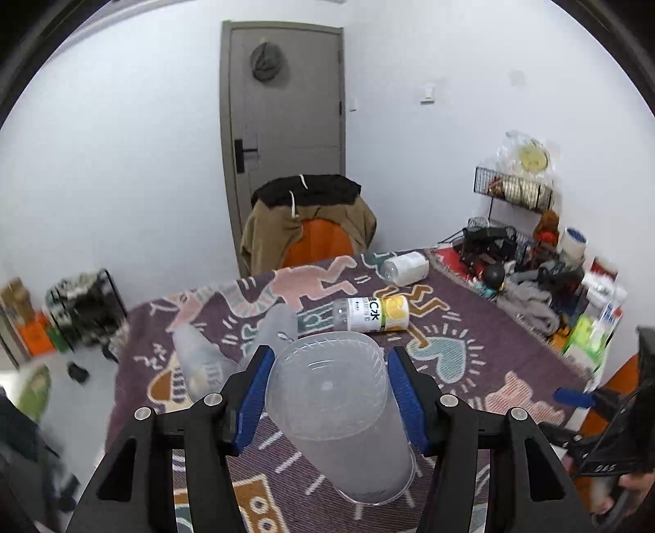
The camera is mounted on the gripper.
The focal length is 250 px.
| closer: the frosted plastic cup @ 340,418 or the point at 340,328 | The frosted plastic cup @ 340,418 |
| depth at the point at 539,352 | 349 mm |
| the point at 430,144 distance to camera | 1003 mm |
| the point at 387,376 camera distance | 108 mm |
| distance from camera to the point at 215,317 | 480 mm |
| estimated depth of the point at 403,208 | 1341 mm |
